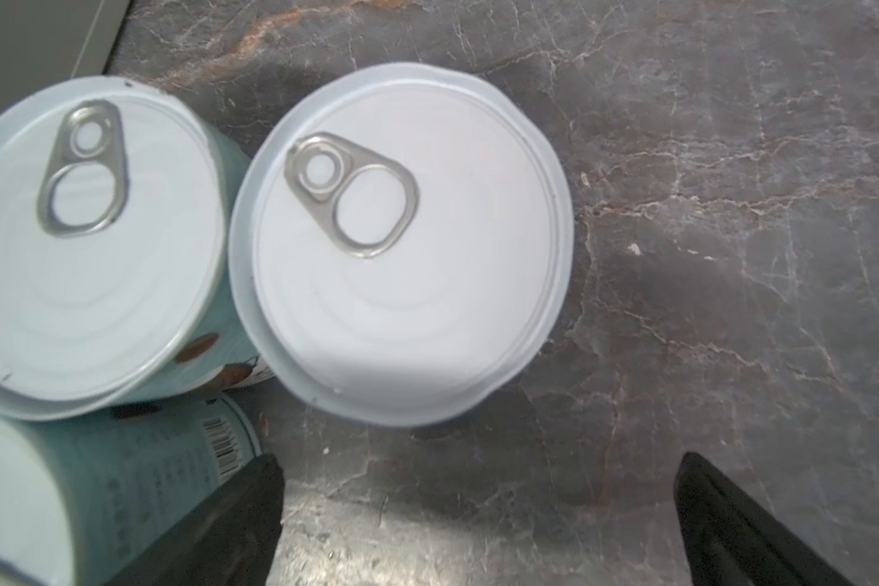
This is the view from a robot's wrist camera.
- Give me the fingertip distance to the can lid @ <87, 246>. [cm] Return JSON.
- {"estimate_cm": 10.4}
